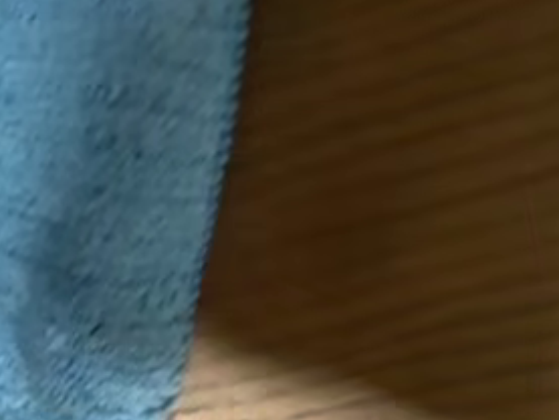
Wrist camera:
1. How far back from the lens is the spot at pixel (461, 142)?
0.117 m
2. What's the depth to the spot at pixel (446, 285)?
0.118 m
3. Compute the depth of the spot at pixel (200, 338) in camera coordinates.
0.120 m
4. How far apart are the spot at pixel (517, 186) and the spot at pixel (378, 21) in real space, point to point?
0.035 m
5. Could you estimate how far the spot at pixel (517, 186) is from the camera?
0.117 m
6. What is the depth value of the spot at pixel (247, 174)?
0.118 m
